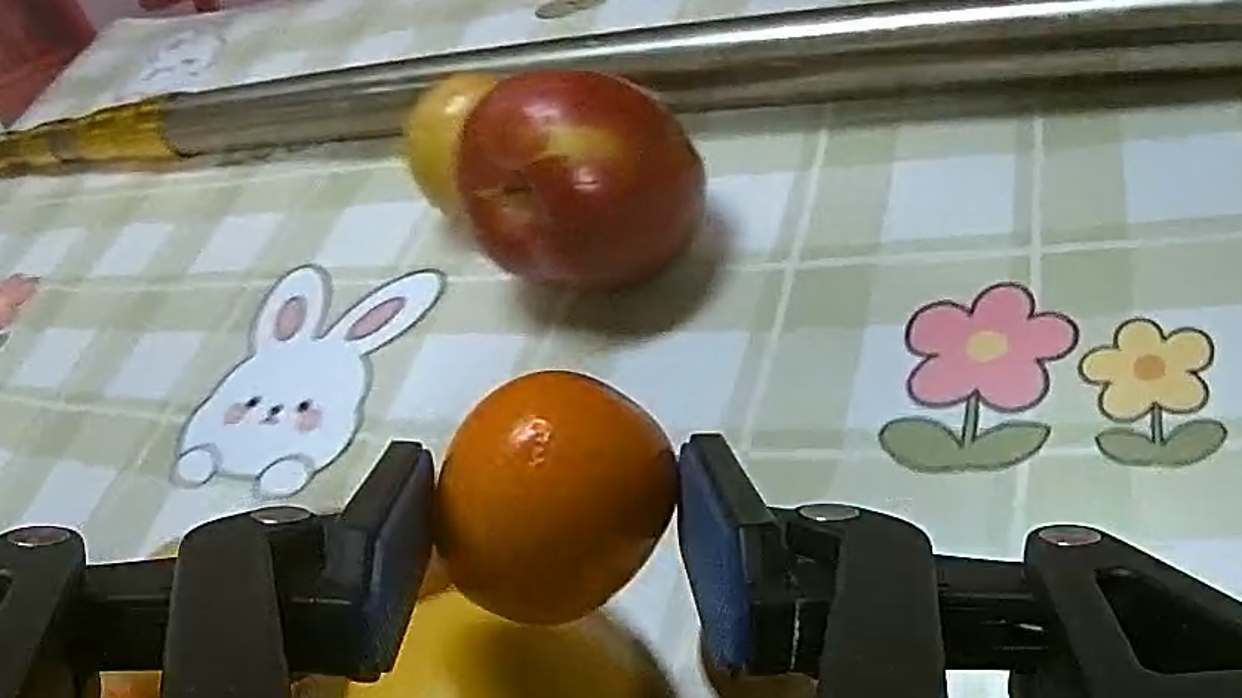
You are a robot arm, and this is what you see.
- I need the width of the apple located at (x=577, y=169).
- ~7.0 centimetres
